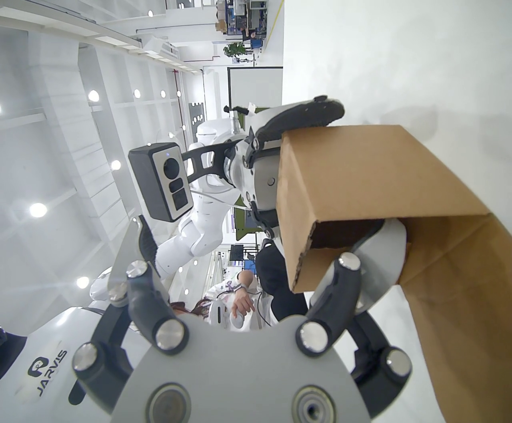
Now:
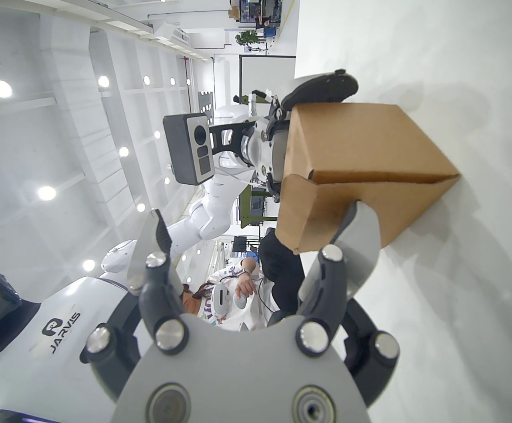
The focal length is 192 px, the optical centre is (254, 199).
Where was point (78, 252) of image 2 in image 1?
[71, 269]
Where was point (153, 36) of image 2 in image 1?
[141, 50]
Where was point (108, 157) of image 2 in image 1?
[100, 171]
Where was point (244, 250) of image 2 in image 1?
[241, 258]
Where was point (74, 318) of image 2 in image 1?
[60, 357]
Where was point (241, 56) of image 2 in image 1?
[229, 68]
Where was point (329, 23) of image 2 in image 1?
[317, 34]
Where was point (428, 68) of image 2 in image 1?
[438, 87]
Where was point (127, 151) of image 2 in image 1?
[119, 164]
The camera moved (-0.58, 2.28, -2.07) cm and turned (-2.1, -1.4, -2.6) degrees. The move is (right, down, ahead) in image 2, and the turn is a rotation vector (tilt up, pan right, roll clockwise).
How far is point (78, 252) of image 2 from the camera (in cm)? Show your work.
Match in image 1: (71, 269)
Lens distortion: too large to triangulate
Depth by eye ≈ 375.0 cm
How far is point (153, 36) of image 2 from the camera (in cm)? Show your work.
Match in image 1: (141, 50)
Lens distortion: too large to triangulate
Depth by eye ≈ 408.9 cm
